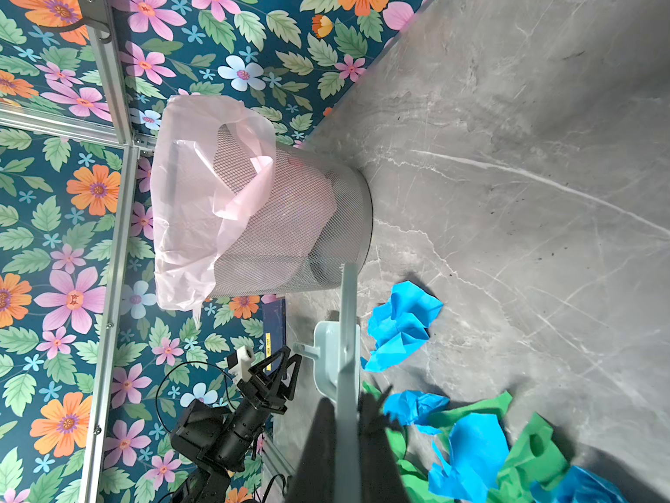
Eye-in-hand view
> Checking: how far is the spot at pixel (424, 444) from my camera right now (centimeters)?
34.8
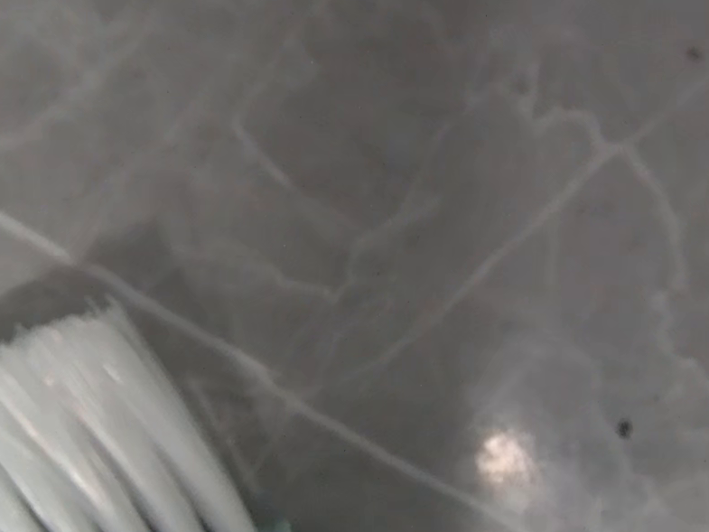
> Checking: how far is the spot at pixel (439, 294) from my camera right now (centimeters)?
7.8
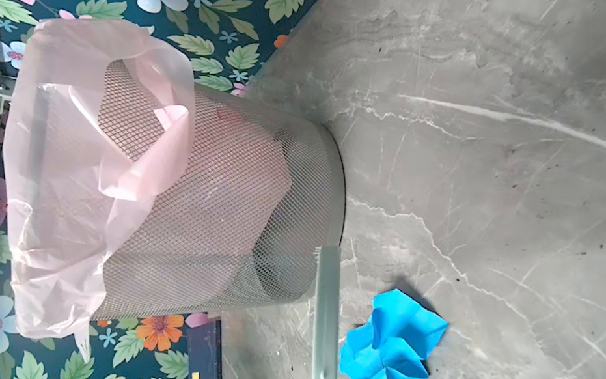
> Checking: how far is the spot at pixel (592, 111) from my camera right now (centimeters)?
25.4
